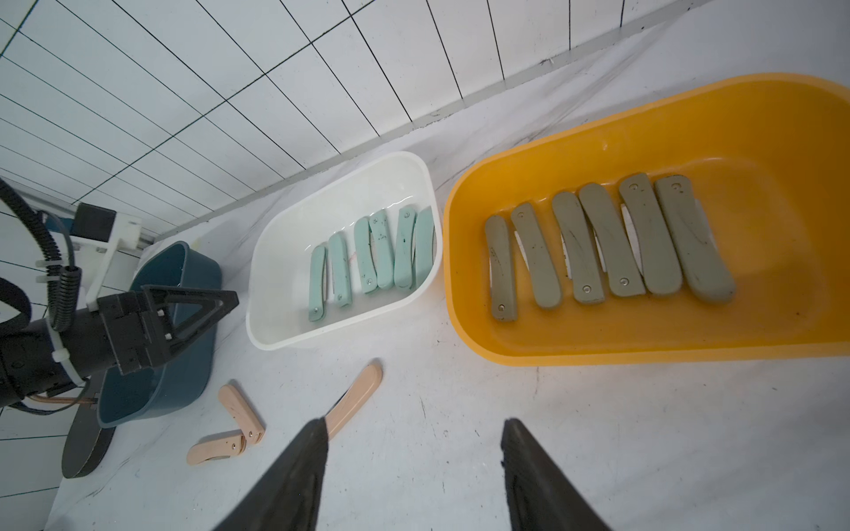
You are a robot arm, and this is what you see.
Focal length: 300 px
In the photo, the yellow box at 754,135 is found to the right of the gripper.
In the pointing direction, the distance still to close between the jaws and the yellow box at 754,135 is 16.5 centimetres.
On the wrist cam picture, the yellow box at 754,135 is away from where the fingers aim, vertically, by 7.1 centimetres up.
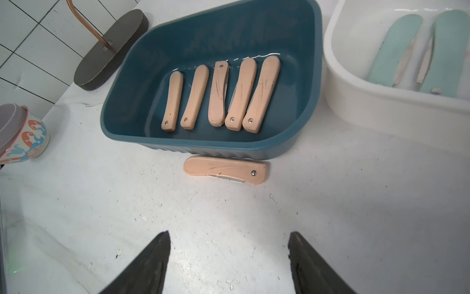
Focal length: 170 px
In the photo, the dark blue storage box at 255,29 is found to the right of the gripper.
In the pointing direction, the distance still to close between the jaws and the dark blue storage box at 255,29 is 17.9 centimetres.
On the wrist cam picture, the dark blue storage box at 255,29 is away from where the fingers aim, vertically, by 11.8 centimetres up.
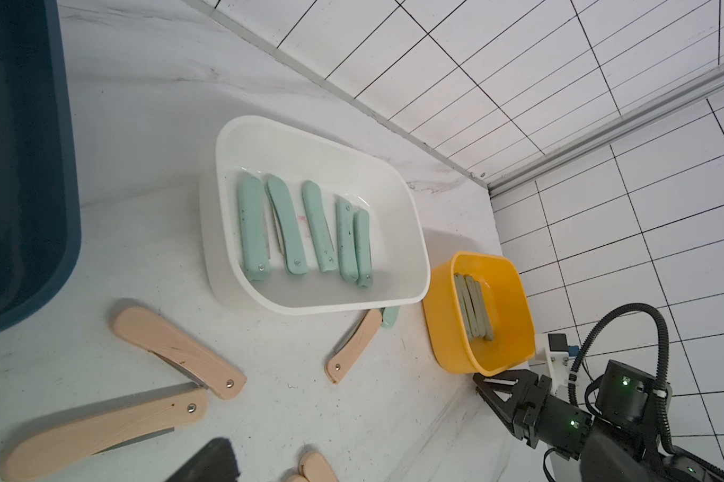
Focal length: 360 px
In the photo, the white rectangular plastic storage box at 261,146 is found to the left of the gripper.
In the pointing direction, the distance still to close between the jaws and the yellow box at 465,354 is 28.6 centimetres.
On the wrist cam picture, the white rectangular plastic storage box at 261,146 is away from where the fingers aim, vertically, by 1.9 centimetres up.
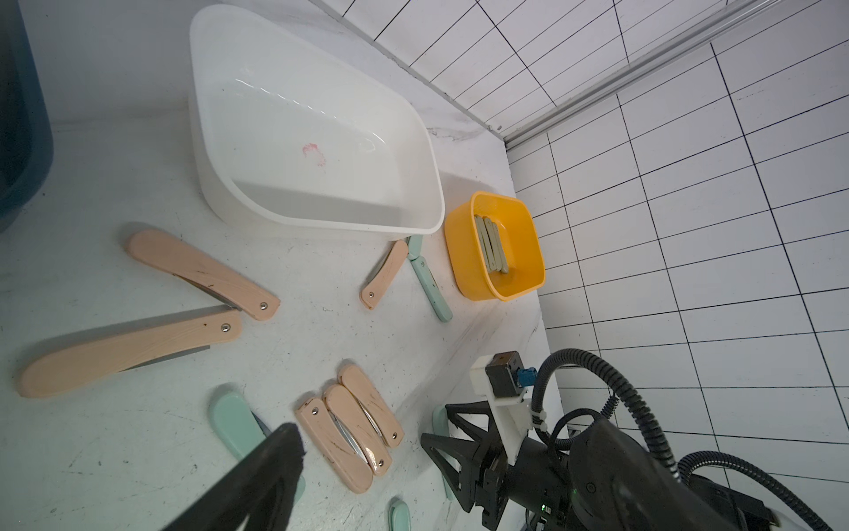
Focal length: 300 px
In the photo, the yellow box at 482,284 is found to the right of the gripper.
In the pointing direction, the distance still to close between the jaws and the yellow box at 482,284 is 31.5 centimetres.
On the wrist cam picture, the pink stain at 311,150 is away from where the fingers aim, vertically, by 4.9 centimetres up.
